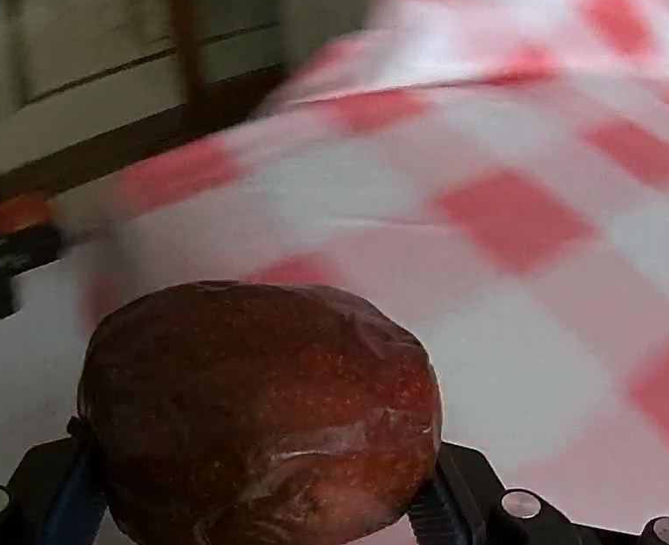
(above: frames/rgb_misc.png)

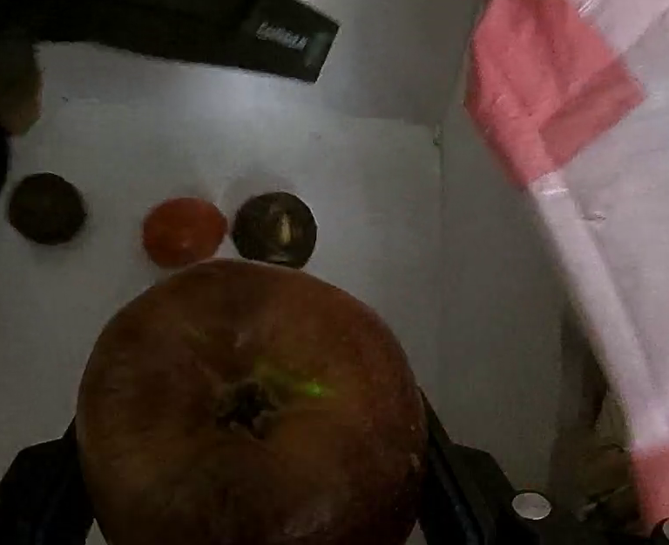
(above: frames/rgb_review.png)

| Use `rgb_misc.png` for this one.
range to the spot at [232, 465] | 2.9 inches. |
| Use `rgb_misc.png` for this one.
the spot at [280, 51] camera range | 64.0 inches. |
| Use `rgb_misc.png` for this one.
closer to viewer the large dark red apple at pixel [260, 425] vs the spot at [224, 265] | The large dark red apple at pixel [260, 425]. |
